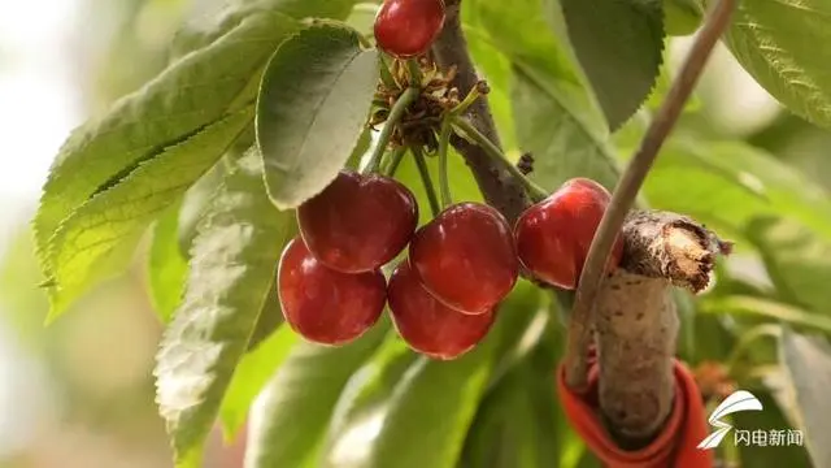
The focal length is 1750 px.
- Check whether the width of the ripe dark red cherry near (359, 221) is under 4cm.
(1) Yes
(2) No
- 1
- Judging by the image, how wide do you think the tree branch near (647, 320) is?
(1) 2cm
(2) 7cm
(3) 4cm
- 1
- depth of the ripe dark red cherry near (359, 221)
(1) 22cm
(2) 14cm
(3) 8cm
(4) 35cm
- 4
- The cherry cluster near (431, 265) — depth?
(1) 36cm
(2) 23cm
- 1
